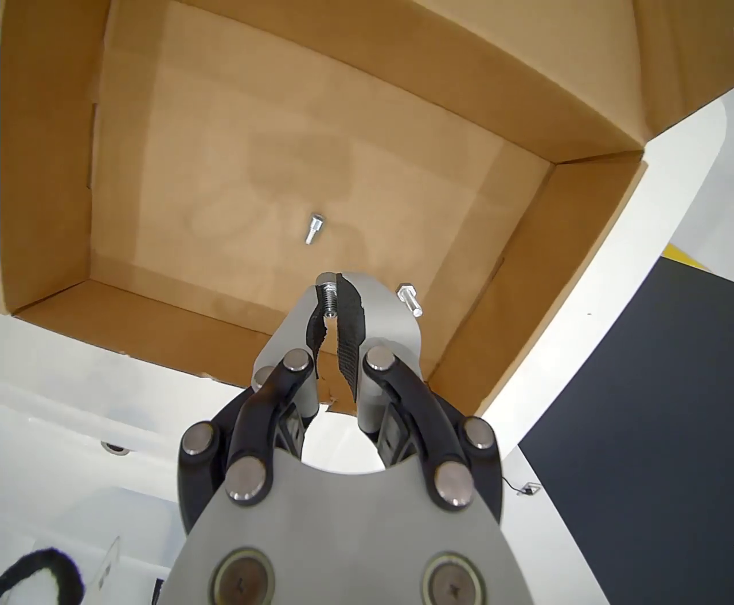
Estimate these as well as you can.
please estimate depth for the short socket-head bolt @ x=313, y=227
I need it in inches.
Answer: 7.7 in
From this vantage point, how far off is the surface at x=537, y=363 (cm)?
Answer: 25.3 cm
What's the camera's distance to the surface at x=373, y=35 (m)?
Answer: 0.129 m
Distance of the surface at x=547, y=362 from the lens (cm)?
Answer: 25.2 cm
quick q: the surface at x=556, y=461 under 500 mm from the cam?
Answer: No
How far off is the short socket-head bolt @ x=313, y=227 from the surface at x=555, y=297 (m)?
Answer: 0.159 m
